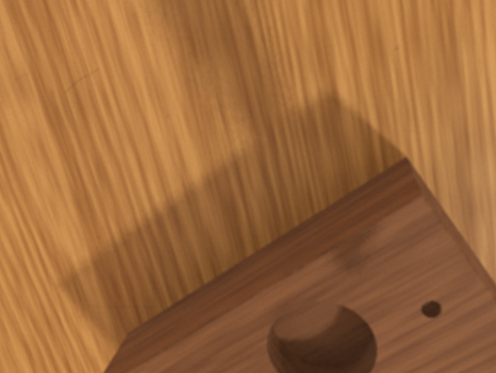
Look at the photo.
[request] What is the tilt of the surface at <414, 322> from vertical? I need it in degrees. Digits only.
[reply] 90
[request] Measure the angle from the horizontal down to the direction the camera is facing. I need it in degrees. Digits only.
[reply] 68
